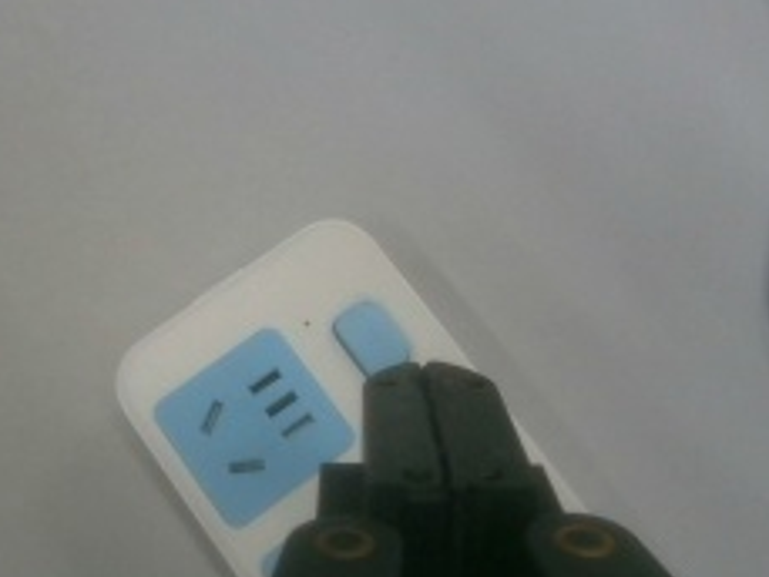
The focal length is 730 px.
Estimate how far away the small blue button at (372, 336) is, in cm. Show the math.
Actual span ≈ 1.2 cm
Edges: (351, 353), (394, 321)
Span in pixels = sqrt((394 - 351)^2 + (353 - 321)^2) = 54 px
Depth = focal length * actual span / span in pixels = 730 * 1.2 / 54 = 16.2 cm
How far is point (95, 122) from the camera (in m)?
0.21
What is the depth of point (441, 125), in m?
0.21
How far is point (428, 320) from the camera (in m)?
0.17
